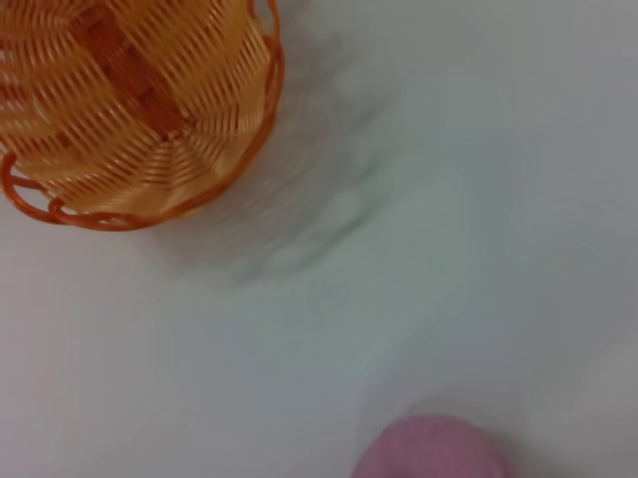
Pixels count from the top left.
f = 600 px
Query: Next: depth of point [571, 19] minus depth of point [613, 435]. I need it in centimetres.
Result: 4.2
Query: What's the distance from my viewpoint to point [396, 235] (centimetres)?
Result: 23.8
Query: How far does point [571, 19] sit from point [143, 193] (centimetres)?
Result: 18.8
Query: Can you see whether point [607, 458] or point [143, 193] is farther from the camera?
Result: point [143, 193]
